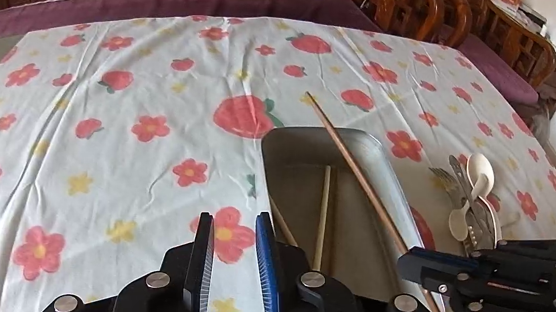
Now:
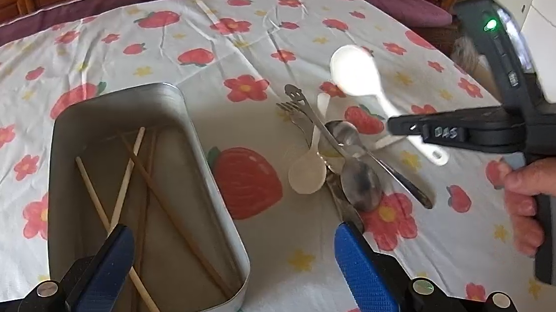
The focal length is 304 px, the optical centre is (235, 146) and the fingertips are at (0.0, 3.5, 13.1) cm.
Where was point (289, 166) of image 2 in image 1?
[440, 230]
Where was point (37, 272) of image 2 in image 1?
[212, 298]
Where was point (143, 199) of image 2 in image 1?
[330, 237]
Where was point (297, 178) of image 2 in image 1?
[448, 243]
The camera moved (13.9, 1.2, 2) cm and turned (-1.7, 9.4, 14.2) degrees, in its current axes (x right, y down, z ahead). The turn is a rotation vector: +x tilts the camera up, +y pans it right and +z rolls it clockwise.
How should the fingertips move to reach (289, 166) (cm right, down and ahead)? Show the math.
Match in image 1: (440, 230)
Lens distortion: too large to triangulate
Depth ≈ 28.1 cm
Right of the camera = (x − centre x) × depth ÷ focal length = (289 − 235) × 28.1 ÷ 304 = 5.0 cm
Down from the camera = (y − centre y) × depth ÷ focal length = (166 − 146) × 28.1 ÷ 304 = 1.8 cm
From the fingertips = (right, down, depth) − fingertips = (5.0, 1.8, 28.1) − (0.0, 3.5, 13.1) = (5.0, -1.7, 15.0) cm
Between the fingers? no
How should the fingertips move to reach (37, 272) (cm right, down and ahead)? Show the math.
Match in image 1: (212, 298)
Lens distortion: too large to triangulate
Depth ≈ 19.7 cm
Right of the camera ≈ -16.4 cm
Down from the camera ≈ 10.4 cm
From the fingertips = (right, down, depth) − fingertips = (-16.4, 10.4, 19.7) − (0.0, 3.5, 13.1) = (-16.4, 6.9, 6.6) cm
Between the fingers? no
